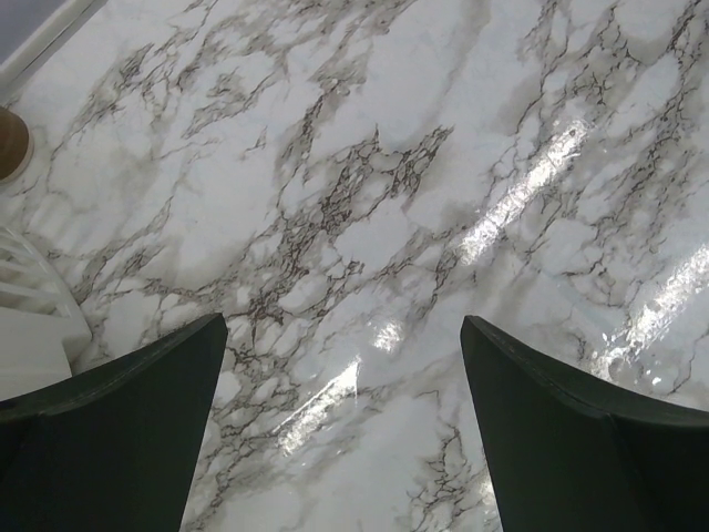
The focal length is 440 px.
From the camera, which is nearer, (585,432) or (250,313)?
(585,432)

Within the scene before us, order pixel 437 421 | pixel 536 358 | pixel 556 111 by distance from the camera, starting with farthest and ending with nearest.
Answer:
1. pixel 556 111
2. pixel 437 421
3. pixel 536 358

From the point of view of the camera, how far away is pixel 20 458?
0.201 ft

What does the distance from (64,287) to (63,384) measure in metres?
0.31

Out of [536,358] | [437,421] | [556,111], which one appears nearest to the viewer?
[536,358]

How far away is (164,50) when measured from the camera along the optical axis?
38.1cm

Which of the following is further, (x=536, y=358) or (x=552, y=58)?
(x=552, y=58)

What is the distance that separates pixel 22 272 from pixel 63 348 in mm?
64

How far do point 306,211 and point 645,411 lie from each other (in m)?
0.29

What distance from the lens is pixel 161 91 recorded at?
375mm

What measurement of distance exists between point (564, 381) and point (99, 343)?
1.182 ft

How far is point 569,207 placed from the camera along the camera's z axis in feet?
0.99

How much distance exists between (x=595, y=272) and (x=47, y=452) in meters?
0.31

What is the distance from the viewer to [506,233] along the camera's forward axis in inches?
12.09

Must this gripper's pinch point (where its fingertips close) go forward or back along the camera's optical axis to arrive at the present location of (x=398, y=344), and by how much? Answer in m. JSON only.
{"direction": "forward", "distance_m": 0.158}

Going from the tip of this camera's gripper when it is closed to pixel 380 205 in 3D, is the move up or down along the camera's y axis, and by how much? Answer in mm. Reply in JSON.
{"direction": "up", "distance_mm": 68}

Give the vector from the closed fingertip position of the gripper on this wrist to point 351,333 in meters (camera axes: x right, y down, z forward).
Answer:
(0.002, 0.026, 0.164)

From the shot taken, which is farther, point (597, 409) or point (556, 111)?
point (556, 111)

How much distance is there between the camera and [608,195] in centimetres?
30.0

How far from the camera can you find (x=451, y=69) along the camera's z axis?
0.33 meters

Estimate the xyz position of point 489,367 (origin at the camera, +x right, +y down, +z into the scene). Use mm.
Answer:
(36, 26, 118)

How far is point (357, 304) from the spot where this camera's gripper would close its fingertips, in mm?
167

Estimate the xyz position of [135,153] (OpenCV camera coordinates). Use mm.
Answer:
(-190, -101, 368)

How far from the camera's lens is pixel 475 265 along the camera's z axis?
307mm

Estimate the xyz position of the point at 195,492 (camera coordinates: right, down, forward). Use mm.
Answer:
(-118, 161, 313)

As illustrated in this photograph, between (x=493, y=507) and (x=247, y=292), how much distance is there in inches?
8.92

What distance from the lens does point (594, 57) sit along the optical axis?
318 mm
